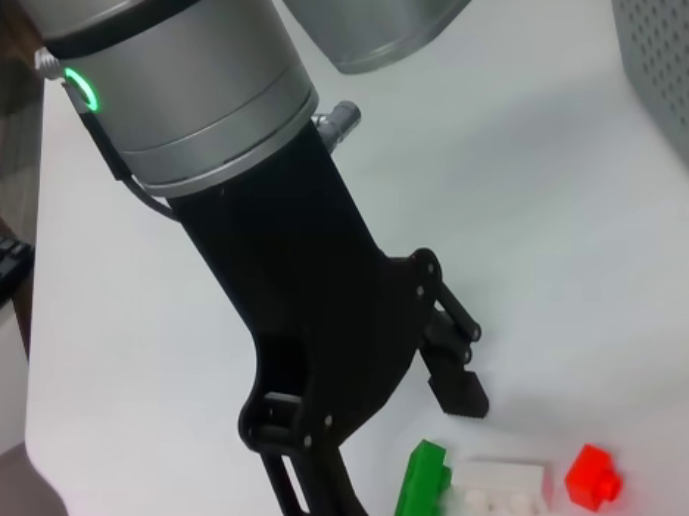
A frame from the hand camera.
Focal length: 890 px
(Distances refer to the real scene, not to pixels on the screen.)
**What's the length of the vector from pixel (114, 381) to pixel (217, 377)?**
approx. 5.6 cm

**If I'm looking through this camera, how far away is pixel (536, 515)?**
approx. 30.6 cm

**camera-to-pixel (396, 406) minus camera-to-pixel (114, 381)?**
approx. -6.7 cm

